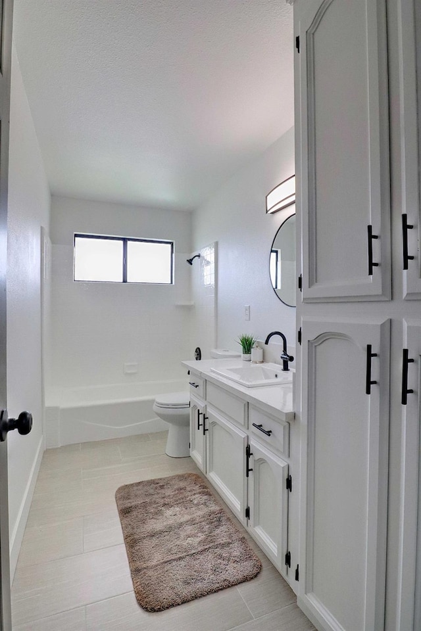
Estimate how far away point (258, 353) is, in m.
2.623
